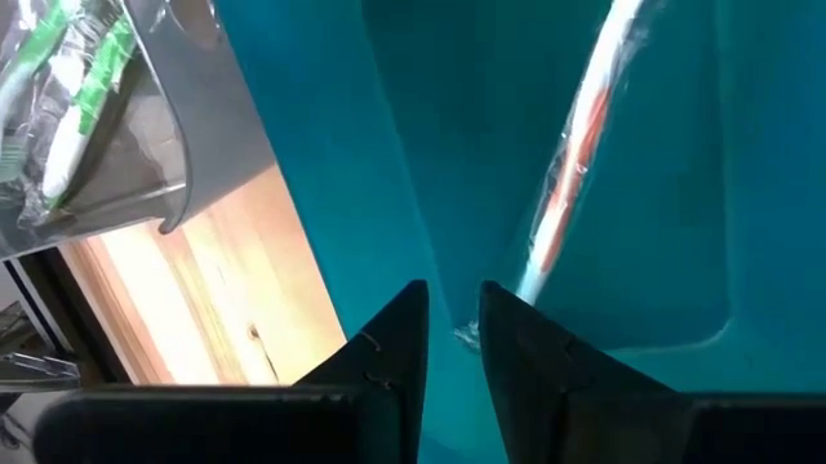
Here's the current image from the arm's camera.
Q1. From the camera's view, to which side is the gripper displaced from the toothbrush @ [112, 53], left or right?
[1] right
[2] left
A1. 1

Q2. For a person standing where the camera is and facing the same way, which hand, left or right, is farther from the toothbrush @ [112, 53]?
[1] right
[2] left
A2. 1

